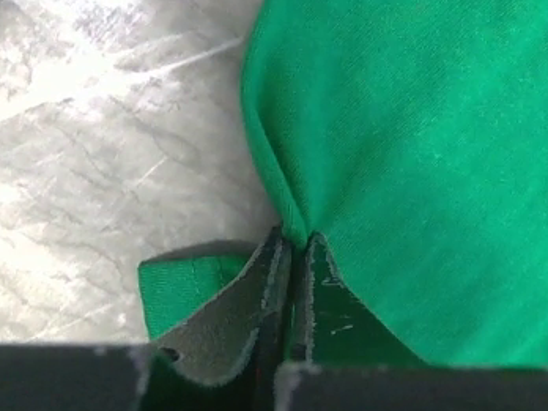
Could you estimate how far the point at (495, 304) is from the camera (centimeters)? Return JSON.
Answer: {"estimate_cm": 16.5}
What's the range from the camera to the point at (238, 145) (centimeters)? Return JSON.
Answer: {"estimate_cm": 14.0}
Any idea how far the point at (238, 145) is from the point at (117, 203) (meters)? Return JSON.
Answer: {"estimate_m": 0.032}
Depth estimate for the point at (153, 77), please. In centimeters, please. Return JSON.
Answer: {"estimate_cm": 13.0}
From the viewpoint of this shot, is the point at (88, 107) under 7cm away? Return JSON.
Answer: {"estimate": false}
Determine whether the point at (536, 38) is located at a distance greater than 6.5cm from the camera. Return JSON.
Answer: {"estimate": true}
